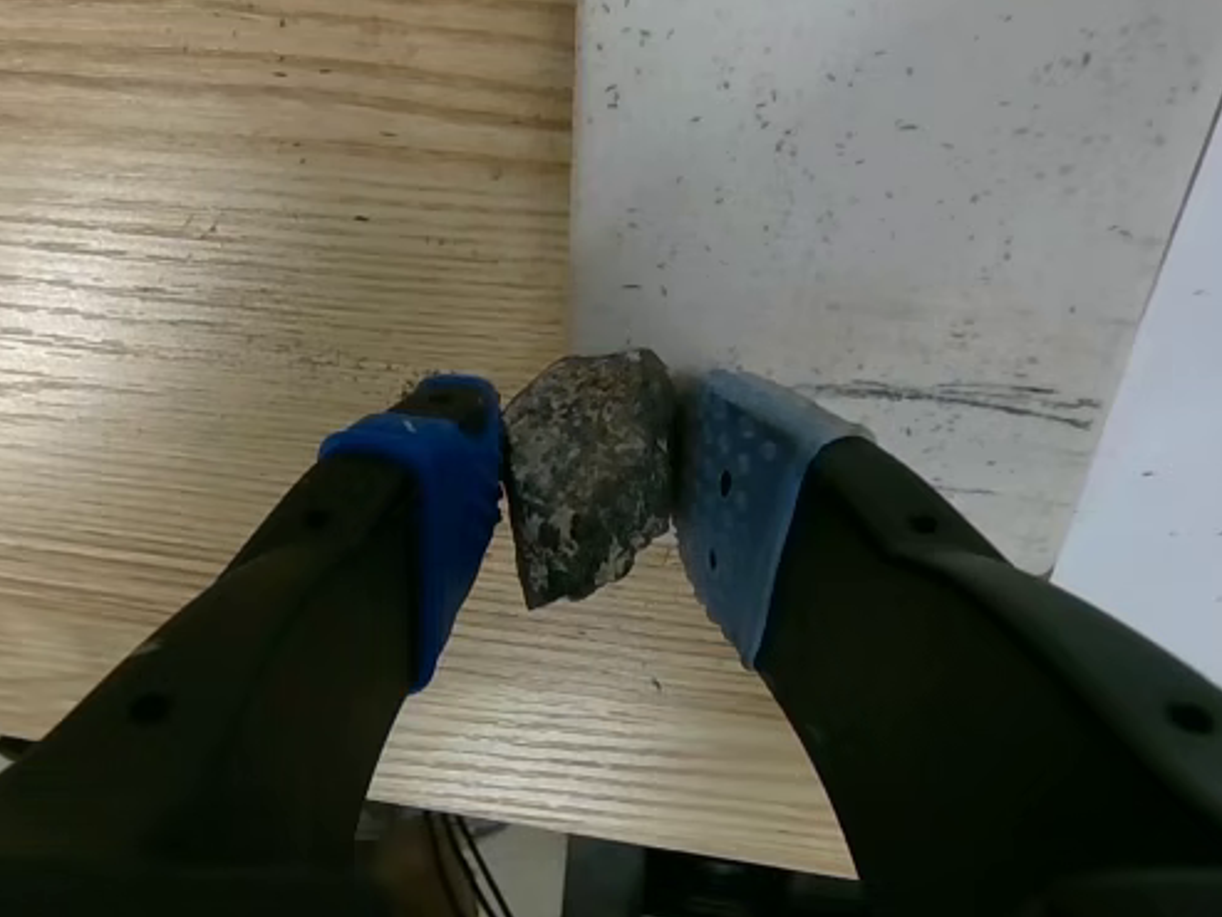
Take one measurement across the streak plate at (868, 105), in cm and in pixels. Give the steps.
Real size ~ 5.9 cm
Edge pixels: (576, 171), (1183, 189)
Size in pixels = sqrt((1183 - 576)**2 + (189 - 171)**2) = 607 px
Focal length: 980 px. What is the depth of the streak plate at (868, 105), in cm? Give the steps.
Distance = focal length * real size / size in pixels = 980 * 5.9 / 607 = 9.5 cm
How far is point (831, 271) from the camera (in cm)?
10.3
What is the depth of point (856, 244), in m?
0.101
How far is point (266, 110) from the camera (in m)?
0.118
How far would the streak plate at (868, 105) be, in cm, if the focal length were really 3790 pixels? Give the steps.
Distance = focal length * real size / size in pixels = 3790 * 5.9 / 607 = 36.8 cm
